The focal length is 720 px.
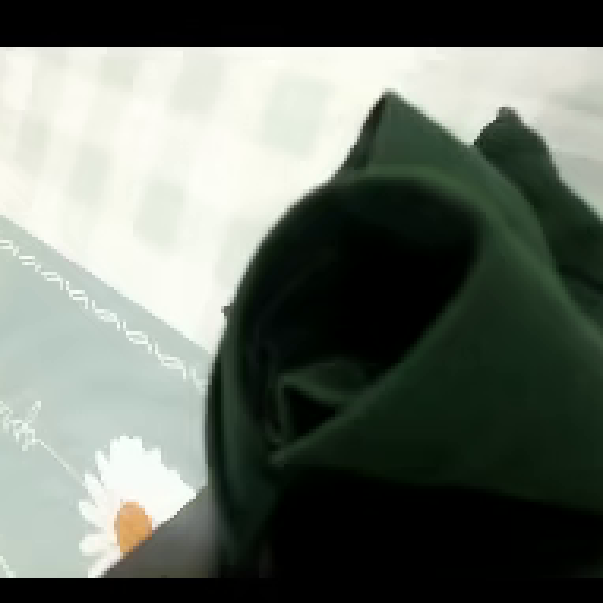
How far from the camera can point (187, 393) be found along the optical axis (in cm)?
43.0

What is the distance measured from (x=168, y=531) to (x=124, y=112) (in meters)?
0.379

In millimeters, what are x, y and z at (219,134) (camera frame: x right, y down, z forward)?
(-47, -95, 418)

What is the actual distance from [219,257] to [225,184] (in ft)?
0.135

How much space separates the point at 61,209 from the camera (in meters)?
0.518

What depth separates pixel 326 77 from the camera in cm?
37.3

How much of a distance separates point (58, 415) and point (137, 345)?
0.341ft

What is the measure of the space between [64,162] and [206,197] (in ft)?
0.499

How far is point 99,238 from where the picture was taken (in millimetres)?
488

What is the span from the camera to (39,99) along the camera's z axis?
538mm

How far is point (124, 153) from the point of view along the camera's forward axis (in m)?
0.472

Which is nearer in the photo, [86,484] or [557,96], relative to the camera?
[557,96]

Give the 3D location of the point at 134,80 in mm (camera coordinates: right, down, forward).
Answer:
(-107, -142, 467)

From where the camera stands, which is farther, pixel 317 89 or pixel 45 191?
pixel 45 191

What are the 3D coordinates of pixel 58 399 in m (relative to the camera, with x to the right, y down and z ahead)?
(-0.177, 0.071, 0.512)

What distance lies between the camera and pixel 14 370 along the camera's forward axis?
55.2cm

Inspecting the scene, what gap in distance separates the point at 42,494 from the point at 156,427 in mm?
143

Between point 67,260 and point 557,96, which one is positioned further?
point 67,260

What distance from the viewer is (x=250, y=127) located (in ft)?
1.324

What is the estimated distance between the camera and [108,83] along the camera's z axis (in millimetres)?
484

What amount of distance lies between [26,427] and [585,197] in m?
0.424
